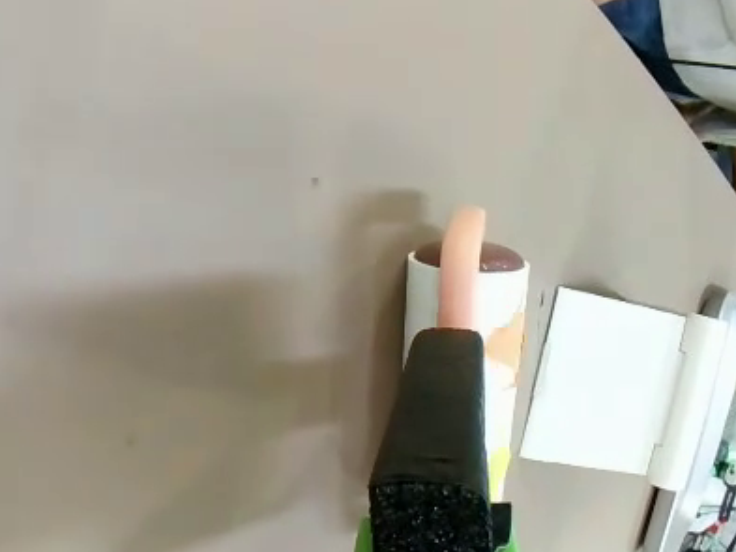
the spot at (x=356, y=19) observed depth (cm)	21.8
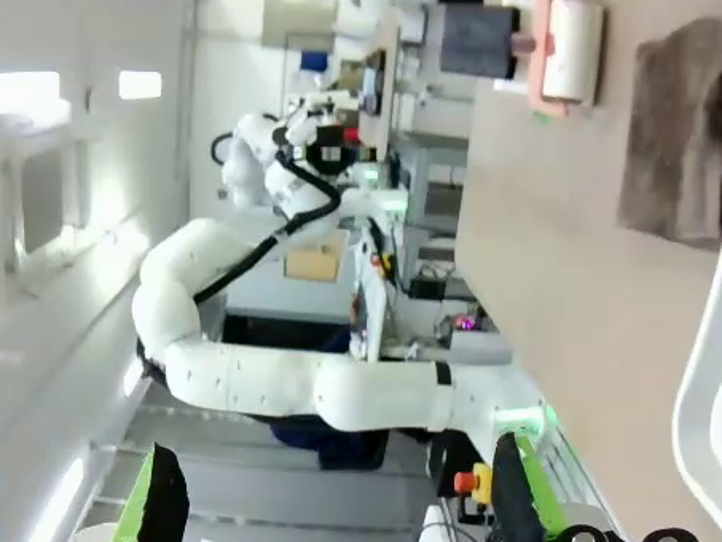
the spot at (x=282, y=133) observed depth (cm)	105.5
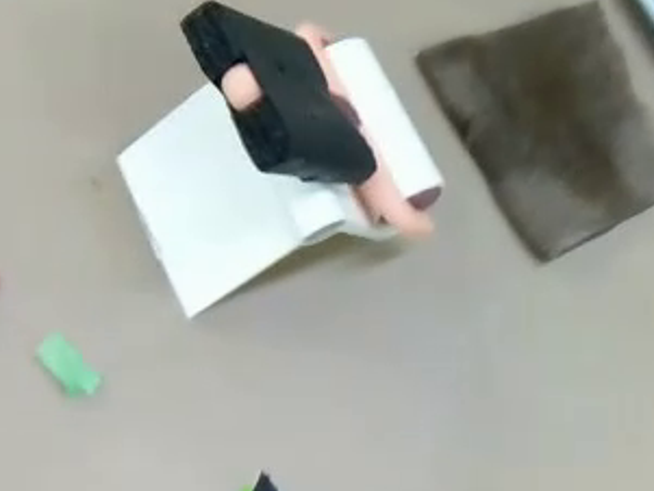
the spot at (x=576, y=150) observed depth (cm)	52.4
